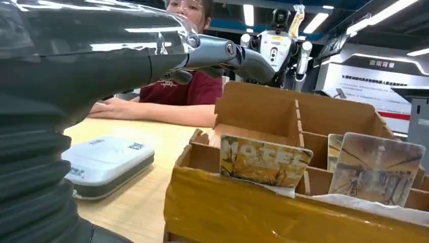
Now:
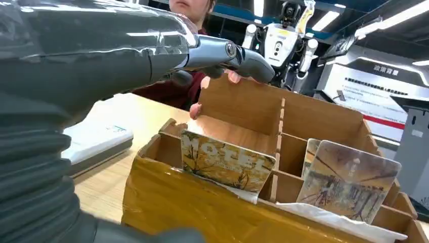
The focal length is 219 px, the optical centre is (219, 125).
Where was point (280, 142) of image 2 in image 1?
[302, 140]
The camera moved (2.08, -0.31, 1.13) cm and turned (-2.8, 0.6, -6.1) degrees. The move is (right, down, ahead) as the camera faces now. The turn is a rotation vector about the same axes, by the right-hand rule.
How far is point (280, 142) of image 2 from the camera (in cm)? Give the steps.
Match in image 1: (302, 140)
Lens distortion: small
Without the rotation = (302, 140) rotated by (2.8, -0.6, 6.1) degrees = (298, 138)
Parallax in x = 298 − 280 = 18 px
Pixels from centre = 298 − 219 = 79 px
Depth = (focal length × move right − pixels from centre × move ahead) / parallax = (219 × 2.08 − 79 × 1.13) / 18 = (455.52 − 89.27) / 18 = 366.25 / 18 = 20.3 cm
